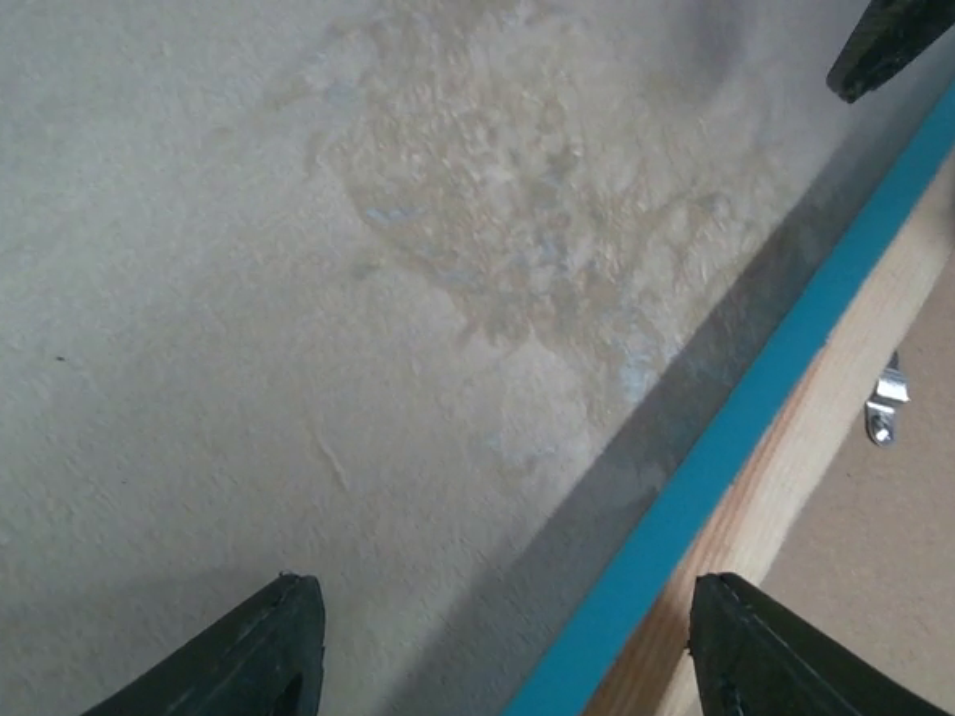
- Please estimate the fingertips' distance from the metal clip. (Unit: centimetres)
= 10.4
